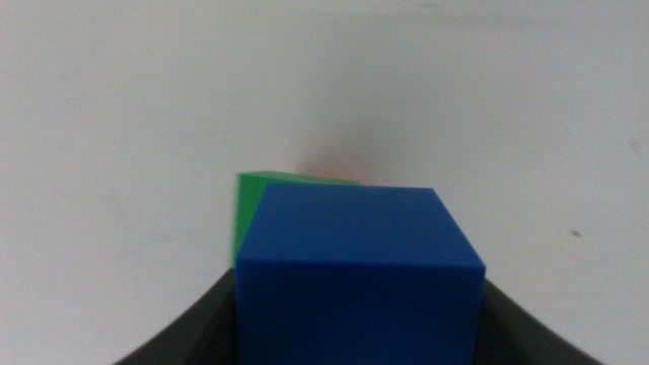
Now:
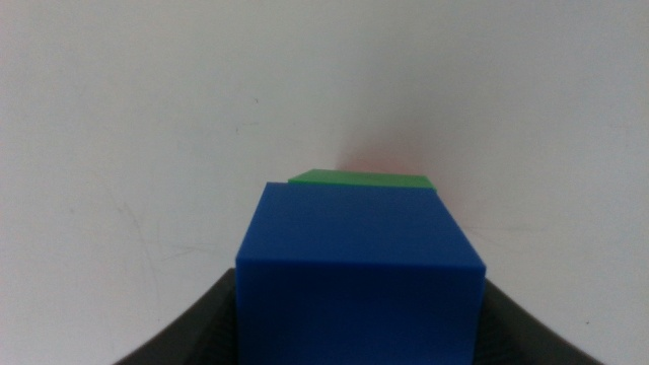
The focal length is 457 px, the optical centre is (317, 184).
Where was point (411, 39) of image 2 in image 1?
[364, 67]
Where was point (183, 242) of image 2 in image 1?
[160, 230]
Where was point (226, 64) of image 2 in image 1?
[207, 79]
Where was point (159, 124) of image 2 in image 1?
[147, 127]
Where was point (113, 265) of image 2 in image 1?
[98, 247]
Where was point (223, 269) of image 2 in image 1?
[193, 255]
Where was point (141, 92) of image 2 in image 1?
[133, 99]
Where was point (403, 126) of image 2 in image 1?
[353, 140]
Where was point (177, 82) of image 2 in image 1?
[165, 92]
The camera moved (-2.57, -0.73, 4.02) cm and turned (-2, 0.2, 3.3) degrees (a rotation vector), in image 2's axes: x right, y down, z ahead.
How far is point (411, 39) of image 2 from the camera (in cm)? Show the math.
In image 1: (364, 67)
Lens distortion: small
Without the rotation = (364, 67) rotated by (2, -0.2, -3.3) degrees = (356, 47)
Shift in x = 356 - 411 = -55 px
Pixels from centre = 356 - 317 = 39 px
Depth = (focal length * move right - pixels from centre * move ahead) / shift = (457 * (-2.57) - 39 * 4.02) / (-55) = (-1174.49 - 156.78) / (-55) = -1331.27 / (-55) = 24.2 cm
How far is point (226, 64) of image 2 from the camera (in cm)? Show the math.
In image 1: (207, 79)
Lens distortion: small
Without the rotation = (207, 79) rotated by (2, -0.2, -3.3) degrees = (198, 69)
Shift in x = 198 - 226 = -28 px
Pixels from centre = 198 - 317 = -119 px
Depth = (focal length * move right - pixels from centre * move ahead) / shift = (457 * (-2.57) - (-119) * 4.02) / (-28) = (-1174.49 - (-478.38)) / (-28) = -696.11 / (-28) = 24.9 cm
